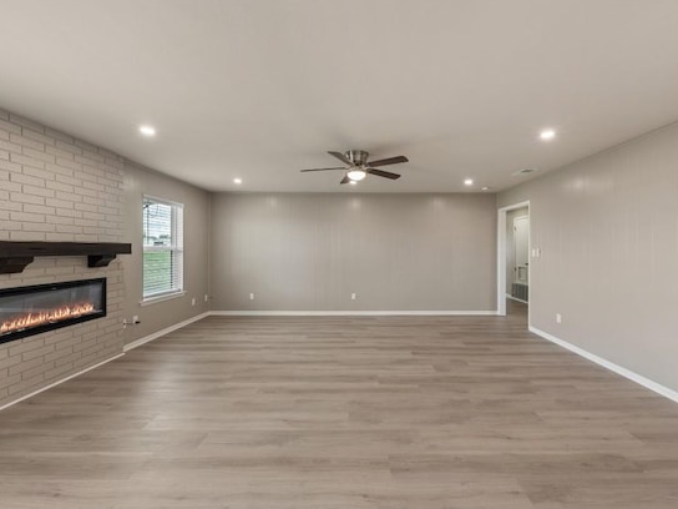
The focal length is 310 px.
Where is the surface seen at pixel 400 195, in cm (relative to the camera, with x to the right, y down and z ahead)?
(134, -127, 656)

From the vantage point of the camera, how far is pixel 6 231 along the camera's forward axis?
116 inches

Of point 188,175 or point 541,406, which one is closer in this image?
point 541,406

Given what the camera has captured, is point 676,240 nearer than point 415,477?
No

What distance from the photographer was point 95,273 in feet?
12.8

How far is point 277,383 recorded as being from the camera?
333cm

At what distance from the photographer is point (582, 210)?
3895 millimetres

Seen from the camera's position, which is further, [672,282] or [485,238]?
[485,238]

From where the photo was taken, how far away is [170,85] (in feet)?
7.67

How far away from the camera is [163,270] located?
5481 mm

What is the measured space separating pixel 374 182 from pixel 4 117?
4392 millimetres

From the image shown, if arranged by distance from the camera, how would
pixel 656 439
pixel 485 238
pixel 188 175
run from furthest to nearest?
pixel 485 238, pixel 188 175, pixel 656 439

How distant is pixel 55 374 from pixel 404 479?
357 cm

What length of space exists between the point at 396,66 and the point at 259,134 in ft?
5.77

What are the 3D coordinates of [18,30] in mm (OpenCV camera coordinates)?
(-1723, -1213, 1800)

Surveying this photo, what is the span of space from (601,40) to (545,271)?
3878 mm

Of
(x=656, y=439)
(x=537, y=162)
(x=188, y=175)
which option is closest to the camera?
(x=656, y=439)

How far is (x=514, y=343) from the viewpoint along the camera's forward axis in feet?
14.8

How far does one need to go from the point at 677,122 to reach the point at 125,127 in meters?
5.26

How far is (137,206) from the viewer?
184 inches

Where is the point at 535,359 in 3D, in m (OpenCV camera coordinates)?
(2.51, 1.33, 3.82)

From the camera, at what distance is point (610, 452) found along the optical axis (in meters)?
2.04

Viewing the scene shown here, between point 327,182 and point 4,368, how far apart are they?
438cm
